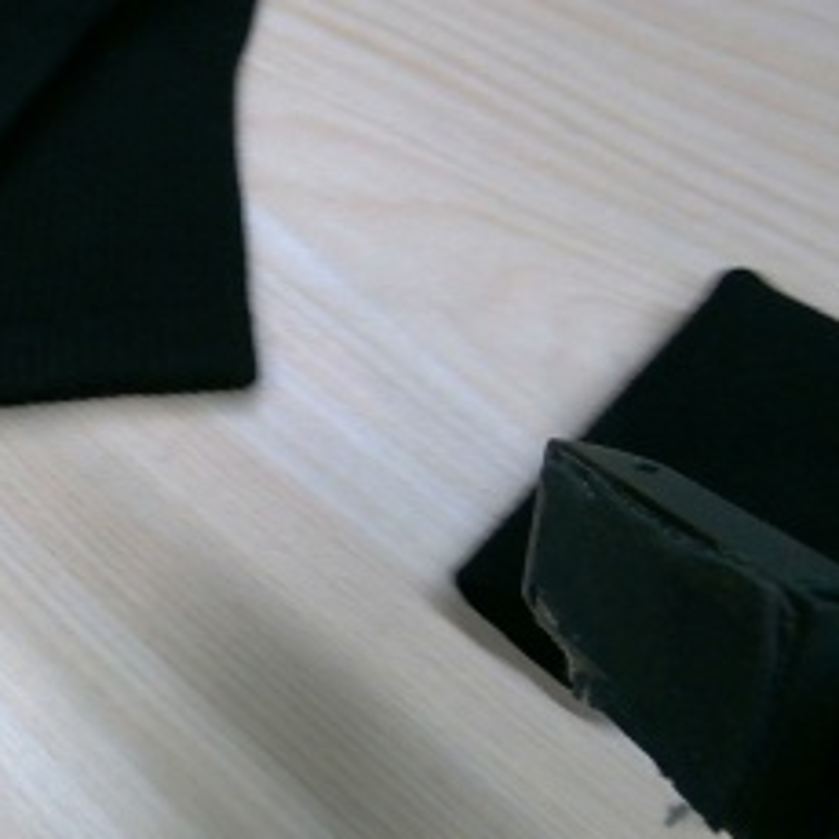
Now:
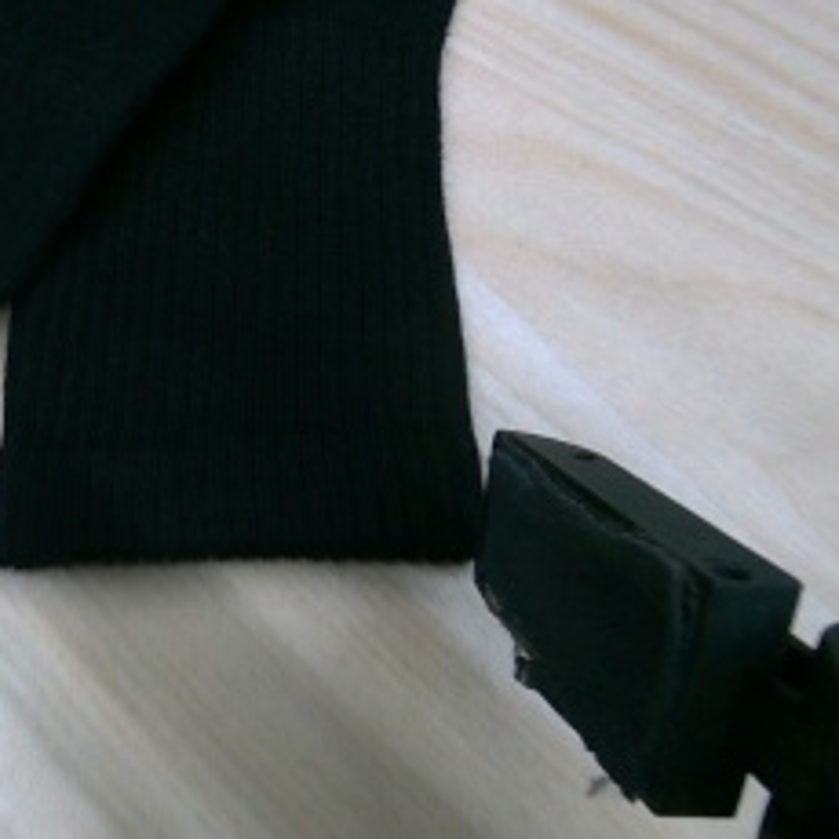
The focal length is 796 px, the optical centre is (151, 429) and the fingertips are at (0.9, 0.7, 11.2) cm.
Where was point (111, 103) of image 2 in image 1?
[8, 107]
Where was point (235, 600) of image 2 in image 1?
[95, 427]
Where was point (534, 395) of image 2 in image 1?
[298, 282]
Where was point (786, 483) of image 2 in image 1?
[465, 325]
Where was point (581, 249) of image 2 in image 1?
[332, 186]
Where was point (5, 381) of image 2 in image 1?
out of view
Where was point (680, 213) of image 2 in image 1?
[399, 159]
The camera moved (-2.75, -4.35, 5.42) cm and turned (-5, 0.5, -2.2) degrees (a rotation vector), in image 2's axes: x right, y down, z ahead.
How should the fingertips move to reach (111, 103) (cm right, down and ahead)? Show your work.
Same point in image 1: (8, 107)
Lens distortion: small
With the camera's turn undone = (8, 107) rotated by (5, -0.5, 2.2) degrees = (9, 17)
Disparity in x = 9 - 111 = -102 px
Pixels from centre = 9 - 151 = -142 px
Depth = (focal length * move right - pixels from centre * move ahead) / disparity = (796 * (-2.75) - (-142) * 5.42) / (-102) = (-2189 - (-769.64)) / (-102) = -1419.36 / (-102) = 13.9 cm
Right of the camera = (x - centre x) * depth / focal length = (111 - 151) * 13.9 / 796 = -0.7 cm
Down from the camera = (y - centre y) * depth / focal length = (103 - 429) * 13.9 / 796 = -5.7 cm
Offset = (right, down, depth) - fingertips = (-0.7, -5.7, 13.9) - (0.9, 0.7, 11.2) = (-1.6, -6.4, 2.7) cm
Would closing now pinch that exact spot? no
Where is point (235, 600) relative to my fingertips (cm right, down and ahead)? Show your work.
Same point in image 1: (95, 427)
Lens distortion: small
With the camera's turn undone = (95, 427) rotated by (5, -0.5, 2.2) degrees = (89, 355)
Disparity in y = 355 - 600 = -245 px
Pixels from centre = 355 - 429 = -74 px
Depth = (focal length * move down - pixels from centre * move ahead) / disparity = (796 * (-4.35) - (-74) * 5.42) / (-245) = (-3462.6 - (-401.08)) / (-245) = -3061.52 / (-245) = 12.5 cm
Right of the camera = (x - centre x) * depth / focal length = (235 - 151) * 12.5 / 796 = 1.3 cm
Down from the camera = (y - centre y) * depth / focal length = (600 - 429) * 12.5 / 796 = 2.7 cm
Offset = (right, down, depth) - fingertips = (1.3, 2.7, 12.5) - (0.9, 0.7, 11.2) = (0.4, 2.0, 1.3) cm
Would closing now pinch that exact spot? no
